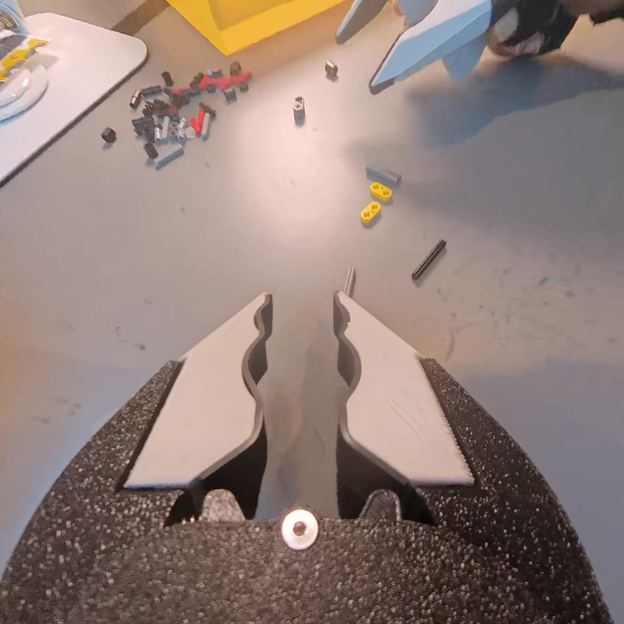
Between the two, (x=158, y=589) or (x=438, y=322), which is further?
(x=438, y=322)

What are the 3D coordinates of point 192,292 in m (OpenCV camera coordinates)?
(-0.072, -0.011, 0.190)

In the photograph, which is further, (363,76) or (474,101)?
(363,76)

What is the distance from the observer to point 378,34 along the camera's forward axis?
29.3 centimetres

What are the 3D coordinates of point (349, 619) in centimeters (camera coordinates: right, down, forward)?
(0.5, 4.2, 4.0)

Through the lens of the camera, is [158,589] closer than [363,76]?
Yes

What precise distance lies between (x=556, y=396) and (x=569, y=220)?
11.3 cm

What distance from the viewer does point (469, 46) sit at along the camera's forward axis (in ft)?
0.67

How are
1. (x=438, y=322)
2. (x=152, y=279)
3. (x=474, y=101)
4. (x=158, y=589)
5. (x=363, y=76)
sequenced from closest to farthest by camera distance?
1. (x=158, y=589)
2. (x=438, y=322)
3. (x=152, y=279)
4. (x=474, y=101)
5. (x=363, y=76)

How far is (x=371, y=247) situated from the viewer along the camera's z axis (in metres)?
0.20

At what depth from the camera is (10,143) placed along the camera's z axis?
0.25 metres

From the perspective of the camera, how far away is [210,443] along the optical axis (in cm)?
6.9

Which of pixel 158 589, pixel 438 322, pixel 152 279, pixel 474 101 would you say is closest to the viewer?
pixel 158 589

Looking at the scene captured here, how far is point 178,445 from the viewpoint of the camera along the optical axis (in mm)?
68

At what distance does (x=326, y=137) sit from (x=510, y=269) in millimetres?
157

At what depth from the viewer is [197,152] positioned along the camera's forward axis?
9.53 inches

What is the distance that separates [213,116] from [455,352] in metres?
0.25

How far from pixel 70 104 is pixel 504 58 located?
356mm

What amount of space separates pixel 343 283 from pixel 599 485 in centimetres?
15.1

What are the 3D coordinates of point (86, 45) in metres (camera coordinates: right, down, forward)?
(-0.209, -0.246, 0.306)

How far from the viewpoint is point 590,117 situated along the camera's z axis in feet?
0.77

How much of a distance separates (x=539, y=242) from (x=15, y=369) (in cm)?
31.1

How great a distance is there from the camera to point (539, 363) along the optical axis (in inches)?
6.29
